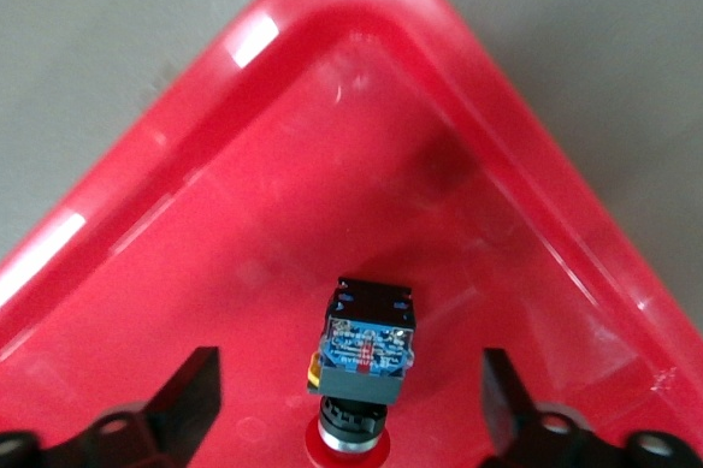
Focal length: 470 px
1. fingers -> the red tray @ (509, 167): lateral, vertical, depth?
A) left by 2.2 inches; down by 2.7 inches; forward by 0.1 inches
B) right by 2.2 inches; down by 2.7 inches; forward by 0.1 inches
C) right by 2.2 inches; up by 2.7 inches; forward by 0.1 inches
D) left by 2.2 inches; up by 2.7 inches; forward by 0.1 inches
C
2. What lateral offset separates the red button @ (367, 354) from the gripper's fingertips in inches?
right by 0.2 inches
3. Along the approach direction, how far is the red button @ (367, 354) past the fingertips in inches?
0.5 inches
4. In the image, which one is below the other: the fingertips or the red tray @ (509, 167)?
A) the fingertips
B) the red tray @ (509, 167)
A
